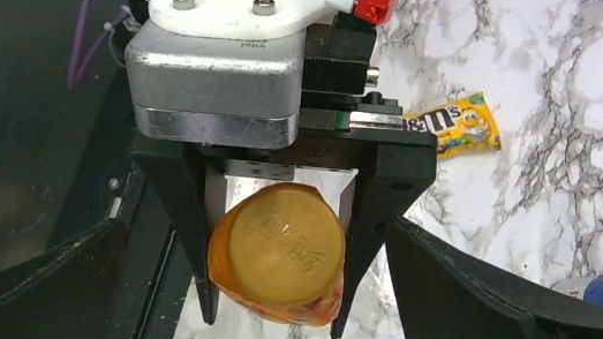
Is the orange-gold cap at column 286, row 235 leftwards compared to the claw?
No
